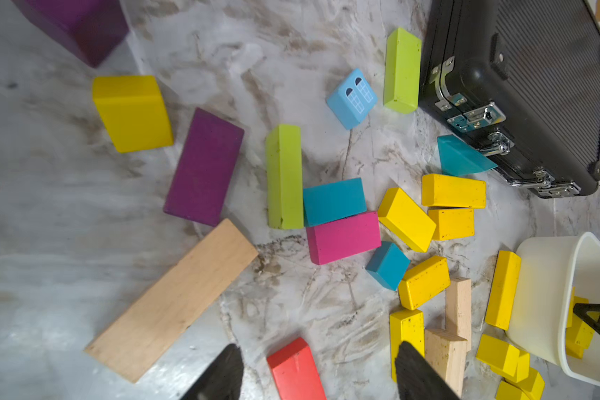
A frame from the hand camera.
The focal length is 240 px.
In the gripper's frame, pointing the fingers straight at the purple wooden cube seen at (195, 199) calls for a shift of 7.1 cm to the left and 3.7 cm up.
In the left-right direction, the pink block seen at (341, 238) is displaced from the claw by 1.6 cm to the right.
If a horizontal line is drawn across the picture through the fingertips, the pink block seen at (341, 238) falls above it.
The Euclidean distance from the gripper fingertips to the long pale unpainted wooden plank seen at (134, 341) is 10.0 cm.
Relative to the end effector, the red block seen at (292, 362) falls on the left.
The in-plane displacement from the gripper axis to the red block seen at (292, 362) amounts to 1.9 cm to the left and 6.7 cm down.
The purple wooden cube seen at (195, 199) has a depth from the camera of 13.5 cm.
